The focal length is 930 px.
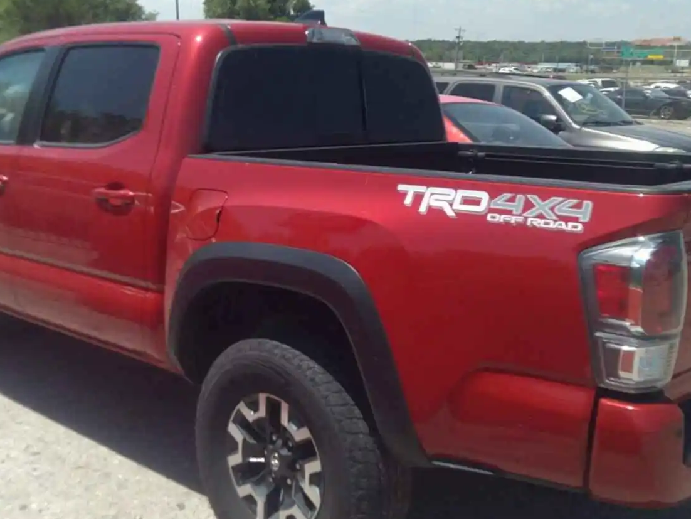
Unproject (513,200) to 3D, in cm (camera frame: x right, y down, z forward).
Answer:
(48, -17, 265)

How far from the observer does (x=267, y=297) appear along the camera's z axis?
356 cm

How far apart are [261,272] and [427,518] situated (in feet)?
4.63

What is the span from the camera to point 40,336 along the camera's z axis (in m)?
6.39

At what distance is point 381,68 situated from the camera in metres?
4.62

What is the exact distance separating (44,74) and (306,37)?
1332 millimetres

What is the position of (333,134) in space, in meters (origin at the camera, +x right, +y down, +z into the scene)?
(-0.06, -0.59, 4.38)

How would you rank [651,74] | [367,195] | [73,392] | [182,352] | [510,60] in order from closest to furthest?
[367,195] < [182,352] < [73,392] < [510,60] < [651,74]

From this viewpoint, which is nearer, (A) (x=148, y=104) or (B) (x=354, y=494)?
(B) (x=354, y=494)

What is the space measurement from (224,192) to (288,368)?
2.35 ft

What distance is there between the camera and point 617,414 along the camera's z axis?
2513 millimetres

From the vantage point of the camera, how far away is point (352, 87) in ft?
14.6

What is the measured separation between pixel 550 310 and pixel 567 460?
0.43m

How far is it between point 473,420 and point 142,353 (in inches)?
66.5

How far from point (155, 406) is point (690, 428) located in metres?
3.14

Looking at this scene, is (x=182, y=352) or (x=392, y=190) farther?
(x=182, y=352)

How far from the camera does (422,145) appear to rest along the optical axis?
481 centimetres

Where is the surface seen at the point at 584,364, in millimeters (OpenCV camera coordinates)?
(653, 287, 2541)

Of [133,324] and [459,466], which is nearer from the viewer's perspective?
[459,466]

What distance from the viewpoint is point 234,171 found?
344 cm

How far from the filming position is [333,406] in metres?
3.09

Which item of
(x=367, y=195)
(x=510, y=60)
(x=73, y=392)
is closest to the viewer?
(x=367, y=195)

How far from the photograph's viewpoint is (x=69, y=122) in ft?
14.1
